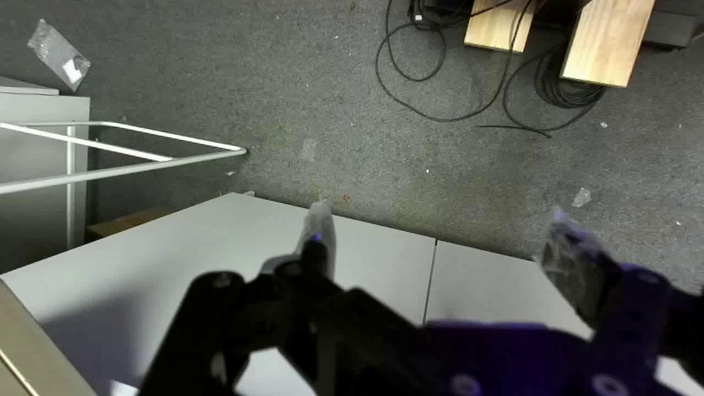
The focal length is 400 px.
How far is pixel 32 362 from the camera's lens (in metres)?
0.342

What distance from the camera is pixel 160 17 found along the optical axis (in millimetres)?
1089

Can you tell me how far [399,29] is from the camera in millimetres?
917

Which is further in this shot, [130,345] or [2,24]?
[2,24]

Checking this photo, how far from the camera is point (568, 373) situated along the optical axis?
8.0cm

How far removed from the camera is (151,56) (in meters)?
1.121

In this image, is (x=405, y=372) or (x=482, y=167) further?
(x=482, y=167)

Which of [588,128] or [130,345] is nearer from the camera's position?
[130,345]

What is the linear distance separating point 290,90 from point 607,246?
0.816 metres

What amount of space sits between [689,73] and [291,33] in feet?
2.790

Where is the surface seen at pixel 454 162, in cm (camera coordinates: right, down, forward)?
(23.1, -8.1, 93.3)

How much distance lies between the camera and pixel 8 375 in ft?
1.061

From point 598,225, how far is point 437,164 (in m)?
0.368

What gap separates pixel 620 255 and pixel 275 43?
0.932 meters

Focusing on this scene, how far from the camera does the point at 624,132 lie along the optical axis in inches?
32.94

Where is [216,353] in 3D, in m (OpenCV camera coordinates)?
(-0.029, 0.032, 0.083)

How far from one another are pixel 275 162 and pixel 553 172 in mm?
667

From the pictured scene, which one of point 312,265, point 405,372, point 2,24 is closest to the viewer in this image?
point 405,372

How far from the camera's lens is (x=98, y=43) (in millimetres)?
1170

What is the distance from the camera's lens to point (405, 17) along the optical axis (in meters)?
0.909

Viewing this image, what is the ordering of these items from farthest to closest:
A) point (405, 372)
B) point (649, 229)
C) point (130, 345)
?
point (649, 229) > point (130, 345) > point (405, 372)

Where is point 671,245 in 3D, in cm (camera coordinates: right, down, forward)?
(66.2, 10.0, 84.5)

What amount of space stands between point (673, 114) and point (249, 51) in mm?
955
